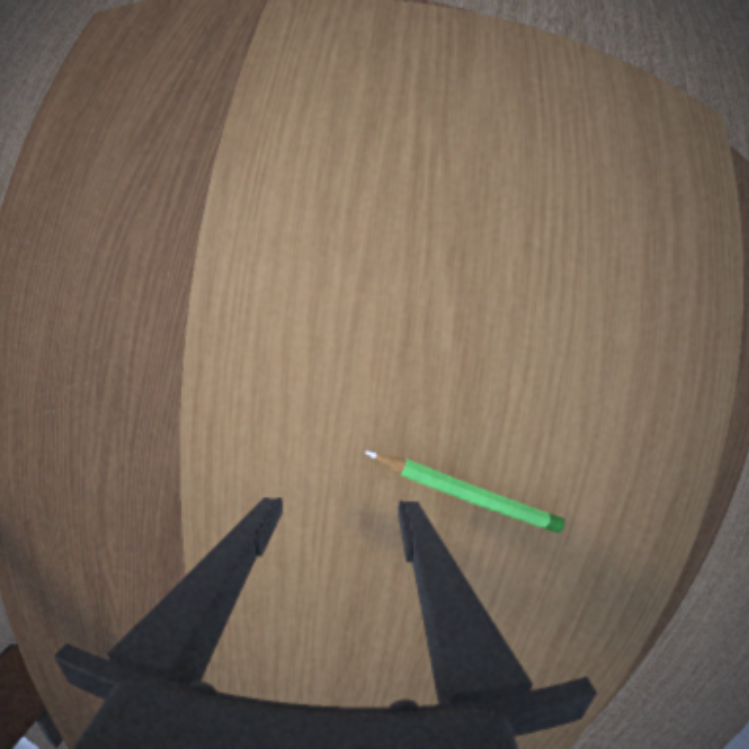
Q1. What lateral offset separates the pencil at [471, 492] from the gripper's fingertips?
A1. Right: 63 mm.

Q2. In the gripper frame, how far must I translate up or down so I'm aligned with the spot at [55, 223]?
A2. Up: 152 mm.

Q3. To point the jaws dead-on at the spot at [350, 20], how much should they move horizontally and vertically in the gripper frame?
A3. Right: 1 mm, up: 269 mm.

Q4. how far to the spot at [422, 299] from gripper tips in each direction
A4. Right: 38 mm, up: 88 mm, forward: 33 mm.

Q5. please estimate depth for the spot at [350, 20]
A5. 162 mm.

